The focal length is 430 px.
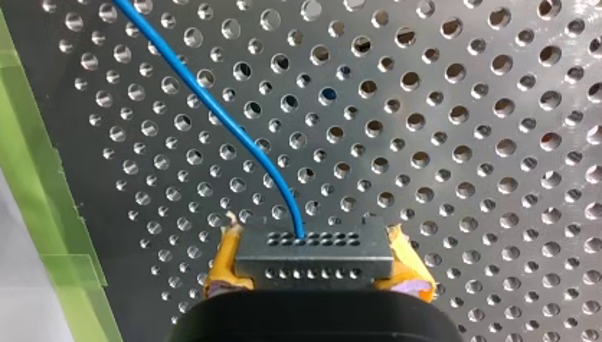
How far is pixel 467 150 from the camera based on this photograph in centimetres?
22.1

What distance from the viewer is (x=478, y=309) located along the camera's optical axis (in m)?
0.25

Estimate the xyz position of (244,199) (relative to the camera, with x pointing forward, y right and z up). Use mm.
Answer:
(247, -32, -16)

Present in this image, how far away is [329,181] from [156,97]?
4.02 inches

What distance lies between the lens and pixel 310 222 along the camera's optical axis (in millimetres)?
245

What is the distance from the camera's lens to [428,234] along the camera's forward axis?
0.778 ft

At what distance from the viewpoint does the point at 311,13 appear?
203 mm

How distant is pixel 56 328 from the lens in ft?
1.04

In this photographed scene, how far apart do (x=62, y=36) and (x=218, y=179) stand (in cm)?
10.8

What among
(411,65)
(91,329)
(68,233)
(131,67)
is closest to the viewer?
(411,65)

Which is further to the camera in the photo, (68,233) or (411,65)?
(68,233)

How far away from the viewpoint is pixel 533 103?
202 mm

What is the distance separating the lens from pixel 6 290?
316 millimetres

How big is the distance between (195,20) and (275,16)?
40 millimetres

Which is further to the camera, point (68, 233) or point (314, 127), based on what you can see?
point (68, 233)

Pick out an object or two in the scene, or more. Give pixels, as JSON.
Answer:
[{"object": "dark multi-hole connector", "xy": [314, 250]}, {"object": "blue cable", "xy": [213, 106]}]

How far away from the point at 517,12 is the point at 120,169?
21.9 centimetres

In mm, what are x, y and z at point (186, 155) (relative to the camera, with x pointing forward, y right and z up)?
(242, -64, 9)
